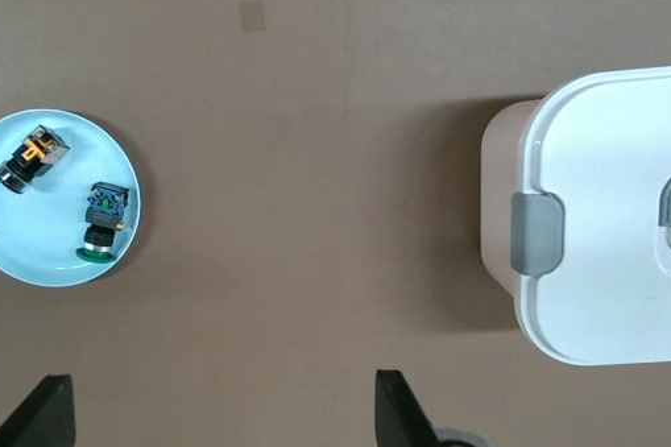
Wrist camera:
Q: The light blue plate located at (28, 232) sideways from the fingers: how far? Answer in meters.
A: About 0.237 meters left, I think.
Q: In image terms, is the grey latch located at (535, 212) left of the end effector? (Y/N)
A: N
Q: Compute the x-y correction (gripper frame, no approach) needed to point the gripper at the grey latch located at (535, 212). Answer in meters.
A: Shift 0.218 meters right and 0.025 meters up.
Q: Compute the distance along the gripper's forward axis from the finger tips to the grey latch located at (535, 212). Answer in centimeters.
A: About 22.2 centimeters.
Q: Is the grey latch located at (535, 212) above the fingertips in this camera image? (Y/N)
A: Y.
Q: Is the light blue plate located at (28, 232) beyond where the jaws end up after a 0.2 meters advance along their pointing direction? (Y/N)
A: Y
